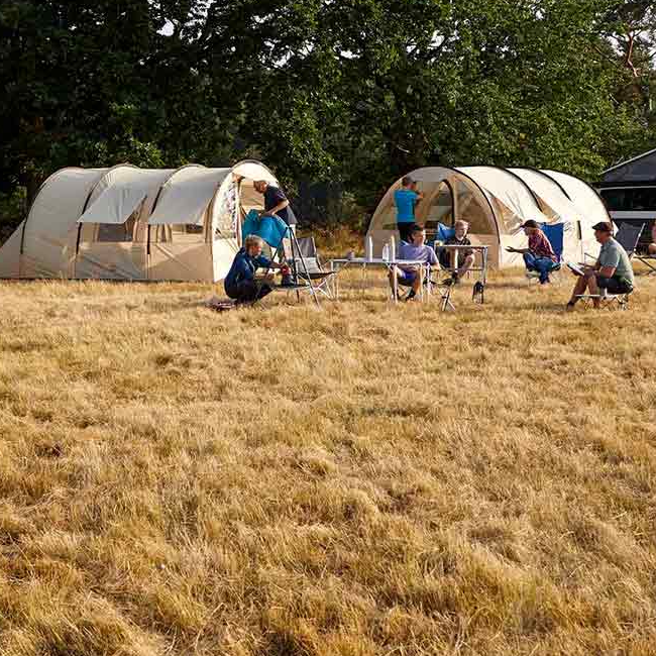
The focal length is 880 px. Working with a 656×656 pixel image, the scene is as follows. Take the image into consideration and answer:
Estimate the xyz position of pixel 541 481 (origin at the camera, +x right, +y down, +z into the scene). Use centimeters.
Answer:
(110, 79, 465)

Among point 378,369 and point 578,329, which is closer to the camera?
point 378,369

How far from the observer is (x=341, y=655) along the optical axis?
9.87 ft

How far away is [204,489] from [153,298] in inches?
305

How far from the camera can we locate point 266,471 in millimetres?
4790

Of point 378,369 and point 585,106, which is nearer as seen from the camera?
point 378,369

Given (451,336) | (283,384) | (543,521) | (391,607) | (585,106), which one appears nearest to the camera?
(391,607)

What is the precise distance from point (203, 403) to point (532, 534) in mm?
2934

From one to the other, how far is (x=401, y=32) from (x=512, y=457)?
16.3 m

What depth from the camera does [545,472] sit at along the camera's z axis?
4.79 m

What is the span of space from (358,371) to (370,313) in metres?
3.24

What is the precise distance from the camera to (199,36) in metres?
18.9

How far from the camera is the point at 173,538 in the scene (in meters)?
3.97

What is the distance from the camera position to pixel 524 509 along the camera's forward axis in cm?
429

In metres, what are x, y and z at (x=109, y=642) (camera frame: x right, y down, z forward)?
(-0.77, 1.11, 3.12)

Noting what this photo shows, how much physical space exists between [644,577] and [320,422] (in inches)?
99.1

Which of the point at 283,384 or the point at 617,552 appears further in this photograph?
the point at 283,384

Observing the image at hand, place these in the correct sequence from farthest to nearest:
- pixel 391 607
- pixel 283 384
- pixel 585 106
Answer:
1. pixel 585 106
2. pixel 283 384
3. pixel 391 607

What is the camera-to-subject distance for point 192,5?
1861 cm

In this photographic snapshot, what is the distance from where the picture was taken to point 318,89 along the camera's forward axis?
18865 mm

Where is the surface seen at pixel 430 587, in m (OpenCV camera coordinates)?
(0.39, 1.00, 3.48)

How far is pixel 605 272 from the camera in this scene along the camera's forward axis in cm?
1085

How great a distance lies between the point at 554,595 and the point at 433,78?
17.6 meters
